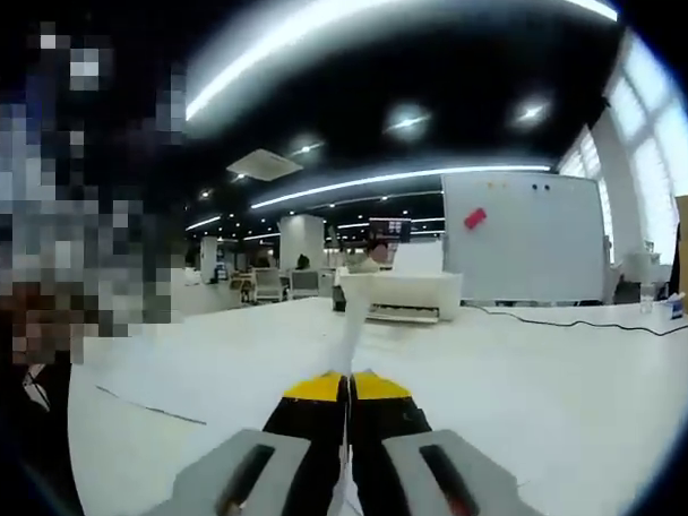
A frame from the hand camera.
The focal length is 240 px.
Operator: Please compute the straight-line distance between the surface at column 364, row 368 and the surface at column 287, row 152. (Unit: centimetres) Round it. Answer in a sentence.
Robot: The real-world distance between the surface at column 364, row 368 and the surface at column 287, row 152 is approximately 341 cm.
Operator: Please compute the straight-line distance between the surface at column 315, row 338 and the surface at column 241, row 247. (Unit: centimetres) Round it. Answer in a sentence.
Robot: The real-world distance between the surface at column 315, row 338 and the surface at column 241, row 247 is approximately 516 cm.
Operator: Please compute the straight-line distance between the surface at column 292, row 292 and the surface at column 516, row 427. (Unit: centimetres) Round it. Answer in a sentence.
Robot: The real-world distance between the surface at column 292, row 292 and the surface at column 516, row 427 is approximately 328 cm.
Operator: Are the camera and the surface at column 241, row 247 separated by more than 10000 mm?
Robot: No.
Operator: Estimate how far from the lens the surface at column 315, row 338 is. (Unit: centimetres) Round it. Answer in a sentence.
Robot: Along the camera's viewing axis, the surface at column 315, row 338 is 57 cm out.
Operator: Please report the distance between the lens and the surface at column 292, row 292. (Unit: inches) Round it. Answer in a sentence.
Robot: The surface at column 292, row 292 appears at a camera distance of 130 in.
